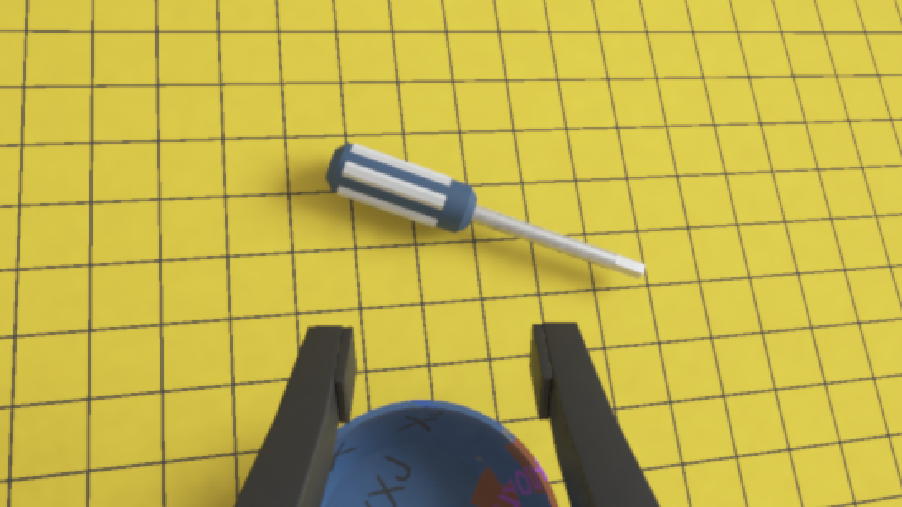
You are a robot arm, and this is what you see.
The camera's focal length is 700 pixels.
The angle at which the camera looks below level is 71 degrees.
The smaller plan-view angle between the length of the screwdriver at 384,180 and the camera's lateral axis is 16 degrees.
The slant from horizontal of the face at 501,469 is 57 degrees.
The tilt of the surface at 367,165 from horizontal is 7 degrees.
